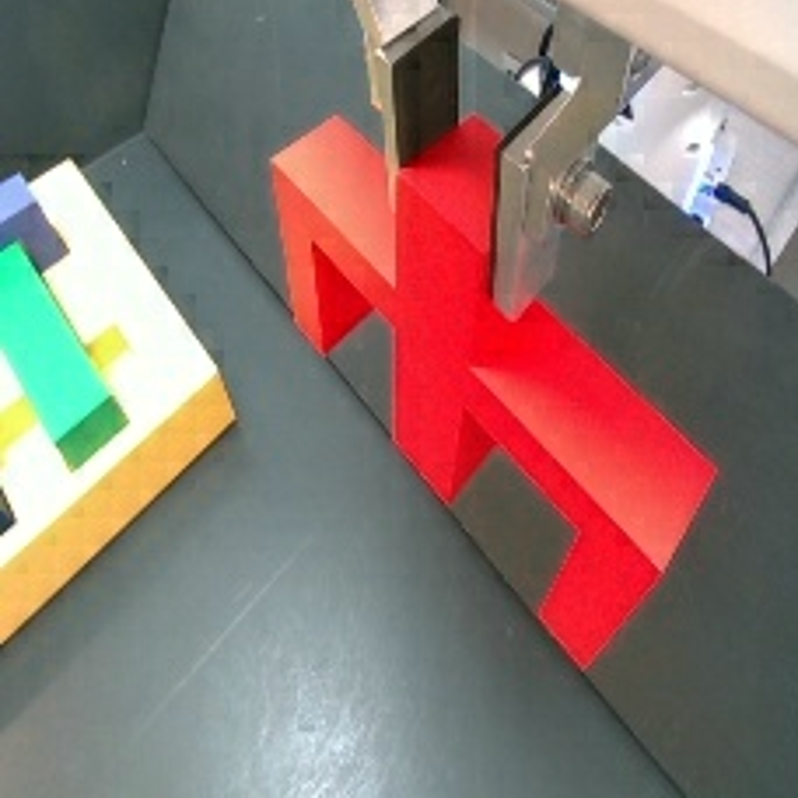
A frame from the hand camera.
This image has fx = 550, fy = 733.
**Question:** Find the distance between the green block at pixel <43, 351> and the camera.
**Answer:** 34.6 cm

